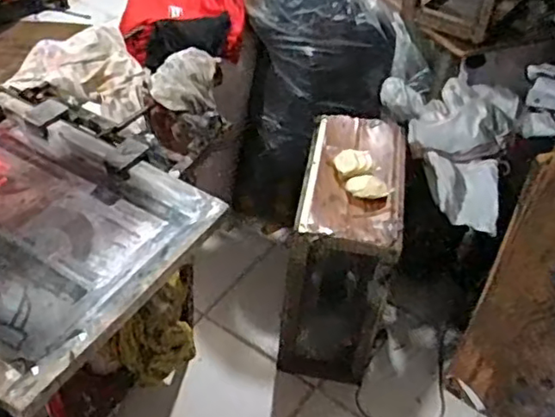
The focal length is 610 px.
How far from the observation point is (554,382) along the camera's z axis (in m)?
1.551

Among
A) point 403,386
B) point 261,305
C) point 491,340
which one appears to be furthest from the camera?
point 261,305

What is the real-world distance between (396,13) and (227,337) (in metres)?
1.167

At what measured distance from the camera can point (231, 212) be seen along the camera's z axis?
84.72 inches

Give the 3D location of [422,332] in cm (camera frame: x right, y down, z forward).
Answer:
(44.4, 37.9, 190.3)

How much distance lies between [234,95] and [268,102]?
119 millimetres

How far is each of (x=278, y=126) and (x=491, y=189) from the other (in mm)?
678

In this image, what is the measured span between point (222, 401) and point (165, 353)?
10.97 inches

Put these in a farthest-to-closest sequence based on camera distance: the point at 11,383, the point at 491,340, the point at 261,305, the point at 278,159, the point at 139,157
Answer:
1. the point at 261,305
2. the point at 278,159
3. the point at 491,340
4. the point at 139,157
5. the point at 11,383

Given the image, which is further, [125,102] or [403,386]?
[403,386]

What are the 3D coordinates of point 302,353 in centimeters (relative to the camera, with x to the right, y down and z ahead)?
(7.0, 40.7, 173.6)

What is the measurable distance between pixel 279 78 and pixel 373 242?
29.44 inches

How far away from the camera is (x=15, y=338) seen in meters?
0.898

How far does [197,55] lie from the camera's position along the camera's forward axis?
1.344 metres

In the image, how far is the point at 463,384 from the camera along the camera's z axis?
1.714 m

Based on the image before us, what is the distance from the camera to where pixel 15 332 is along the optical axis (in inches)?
35.62

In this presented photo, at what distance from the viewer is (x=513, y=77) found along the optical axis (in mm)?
1979

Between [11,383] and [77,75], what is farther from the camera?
[77,75]

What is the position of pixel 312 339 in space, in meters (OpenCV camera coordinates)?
(0.097, 0.362, 1.709)

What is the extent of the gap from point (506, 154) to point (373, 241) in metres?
0.642

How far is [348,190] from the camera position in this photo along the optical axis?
1.475 meters

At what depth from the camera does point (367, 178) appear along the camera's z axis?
1.493 m

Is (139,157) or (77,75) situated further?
(77,75)
